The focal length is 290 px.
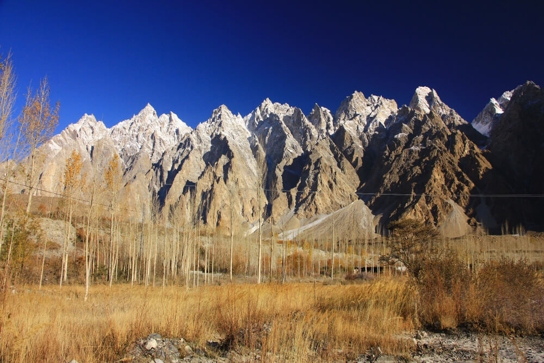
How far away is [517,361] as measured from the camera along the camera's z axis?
12.9 feet

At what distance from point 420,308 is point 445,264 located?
6.06 feet

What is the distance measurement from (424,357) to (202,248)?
172ft

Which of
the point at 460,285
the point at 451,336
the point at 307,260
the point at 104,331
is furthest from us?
the point at 307,260

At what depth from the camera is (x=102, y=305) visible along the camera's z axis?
7.71 metres

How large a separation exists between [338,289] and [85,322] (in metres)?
7.39

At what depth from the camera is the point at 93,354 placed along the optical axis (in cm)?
363

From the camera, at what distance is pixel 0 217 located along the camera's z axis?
33.2ft

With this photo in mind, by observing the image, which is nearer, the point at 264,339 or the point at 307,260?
the point at 264,339

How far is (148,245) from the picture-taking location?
2953 cm

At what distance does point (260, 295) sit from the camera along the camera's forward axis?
6988 mm

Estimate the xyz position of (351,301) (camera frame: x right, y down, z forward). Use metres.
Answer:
(1.88, 2.85, 6.87)

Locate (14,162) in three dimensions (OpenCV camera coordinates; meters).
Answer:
(-9.93, -0.74, 11.16)

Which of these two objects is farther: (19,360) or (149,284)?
(149,284)

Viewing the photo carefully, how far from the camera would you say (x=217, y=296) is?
20.9 feet

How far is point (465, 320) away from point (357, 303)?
2.14 meters

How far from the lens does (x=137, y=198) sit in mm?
40188

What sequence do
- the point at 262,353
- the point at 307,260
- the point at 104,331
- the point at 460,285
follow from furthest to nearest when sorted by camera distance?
the point at 307,260
the point at 460,285
the point at 104,331
the point at 262,353

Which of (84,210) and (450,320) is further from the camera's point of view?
(84,210)

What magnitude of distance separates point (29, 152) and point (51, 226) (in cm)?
3230

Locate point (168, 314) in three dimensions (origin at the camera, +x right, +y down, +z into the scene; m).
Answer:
(-1.82, 2.34, 5.07)

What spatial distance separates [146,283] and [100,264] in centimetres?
1360

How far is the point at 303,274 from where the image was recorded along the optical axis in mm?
44938
